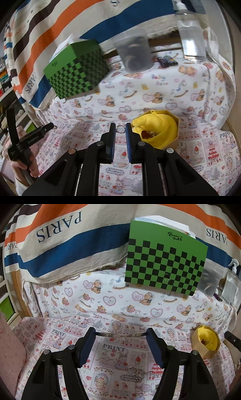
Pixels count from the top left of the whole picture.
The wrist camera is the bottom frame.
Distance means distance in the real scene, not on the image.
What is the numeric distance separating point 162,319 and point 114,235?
26.8 centimetres

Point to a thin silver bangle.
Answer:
(120, 334)

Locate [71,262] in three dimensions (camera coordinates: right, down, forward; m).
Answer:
(-0.121, -0.104, 0.191)

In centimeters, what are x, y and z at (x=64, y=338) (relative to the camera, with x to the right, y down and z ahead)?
(-15.8, 9.5, 21.3)

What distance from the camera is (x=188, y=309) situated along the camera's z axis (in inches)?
8.67

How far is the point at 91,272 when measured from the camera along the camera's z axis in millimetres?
228

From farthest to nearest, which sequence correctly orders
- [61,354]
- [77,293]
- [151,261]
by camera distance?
[77,293] > [151,261] > [61,354]

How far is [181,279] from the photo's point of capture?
163 mm

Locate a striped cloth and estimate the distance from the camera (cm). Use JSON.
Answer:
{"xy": [68, 242], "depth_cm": 15.4}

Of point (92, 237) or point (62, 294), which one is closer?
point (92, 237)

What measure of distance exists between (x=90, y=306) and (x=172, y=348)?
0.252 metres

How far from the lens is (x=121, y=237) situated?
7.45 inches

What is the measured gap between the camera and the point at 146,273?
0.173m

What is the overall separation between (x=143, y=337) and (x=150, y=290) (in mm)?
127

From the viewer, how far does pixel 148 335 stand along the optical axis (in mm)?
102

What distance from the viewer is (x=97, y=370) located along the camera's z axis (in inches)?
6.09

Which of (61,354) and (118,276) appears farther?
(118,276)

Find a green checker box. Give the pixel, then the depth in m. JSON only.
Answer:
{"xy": [164, 264], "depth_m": 0.154}

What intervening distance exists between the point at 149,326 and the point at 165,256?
0.207m

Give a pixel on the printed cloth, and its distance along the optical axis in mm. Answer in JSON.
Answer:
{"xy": [114, 348], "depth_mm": 203}

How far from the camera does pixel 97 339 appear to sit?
0.223 m
